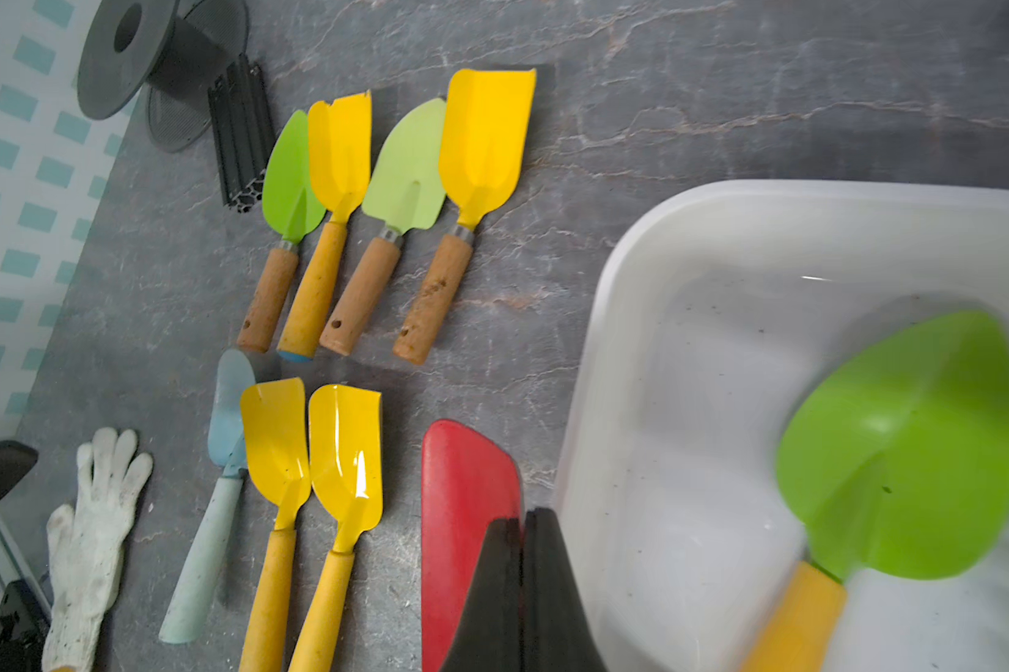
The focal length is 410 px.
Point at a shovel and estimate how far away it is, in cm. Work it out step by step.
Location: (339, 122)
Edge pixels: (311, 358), (346, 96)
Apparent size = sqrt((346 - 311)^2 + (358 - 96)^2) = 264 px
Real size ≈ 20.0 cm
Distance = focal length * real size / apparent size = 410 * 20.0 / 264 = 31.1 cm
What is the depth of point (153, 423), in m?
0.409
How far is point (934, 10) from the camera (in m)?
0.197
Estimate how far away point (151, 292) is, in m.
0.454
